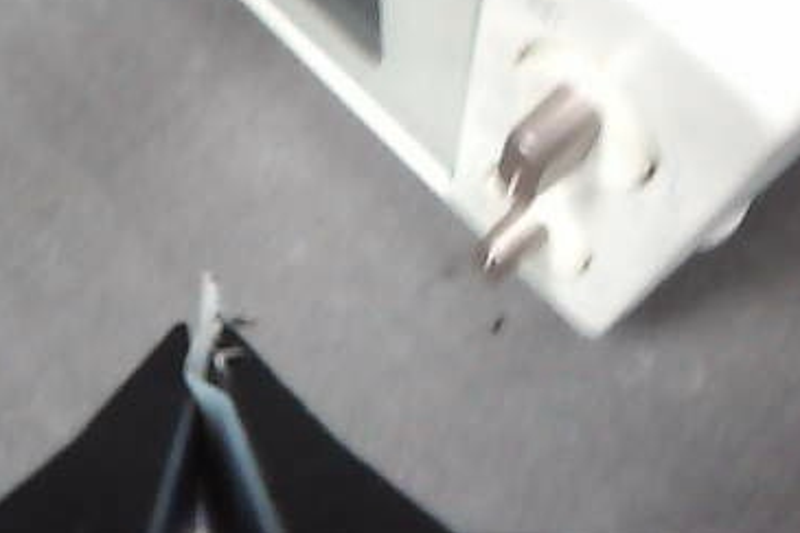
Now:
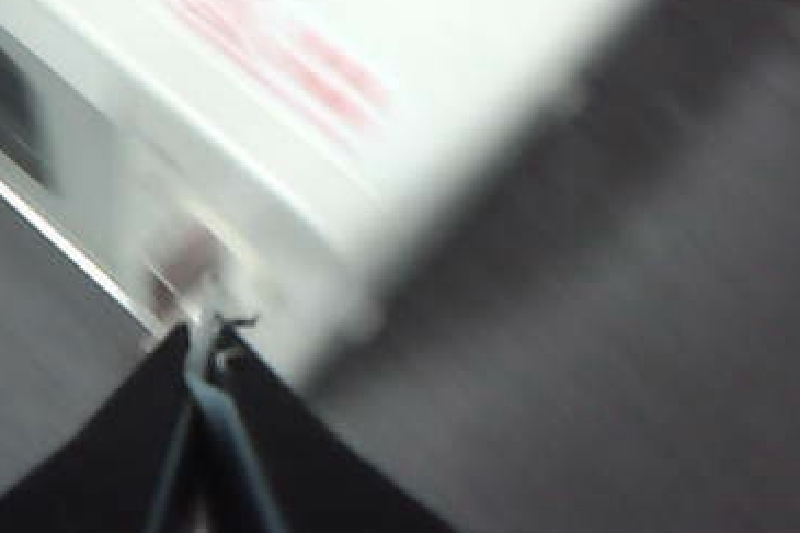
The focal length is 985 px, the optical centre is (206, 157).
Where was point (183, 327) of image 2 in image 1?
on the gripper
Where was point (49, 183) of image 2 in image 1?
[375, 50]
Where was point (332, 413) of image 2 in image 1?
[670, 327]
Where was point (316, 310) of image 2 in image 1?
[714, 187]
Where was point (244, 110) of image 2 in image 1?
out of view
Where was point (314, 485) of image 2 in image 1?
on the gripper
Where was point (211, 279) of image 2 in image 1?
[575, 148]
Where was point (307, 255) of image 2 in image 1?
[719, 116]
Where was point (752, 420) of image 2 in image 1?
out of view
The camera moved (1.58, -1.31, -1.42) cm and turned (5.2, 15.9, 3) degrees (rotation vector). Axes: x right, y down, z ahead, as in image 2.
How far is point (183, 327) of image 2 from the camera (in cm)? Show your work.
In image 1: it moves with the camera, so can't triangulate
Depth ≈ 12.6 cm
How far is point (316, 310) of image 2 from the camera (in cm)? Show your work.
In image 1: (714, 187)
Lens distortion: small
With the camera's turn undone = (714, 187) rotated by (-5.2, -15.9, -3) degrees = (409, 253)
Disparity in x = 409 - 316 = 93 px
Pixels from centre = 409 - 206 = 203 px
Depth = (focal length × move right - pixels from centre × move ahead) / disparity = (985 × 1.58 - 203 × (-1.42)) / 93 = (1556.3 - (-288.26)) / 93 = 1844.56 / 93 = 19.8 cm
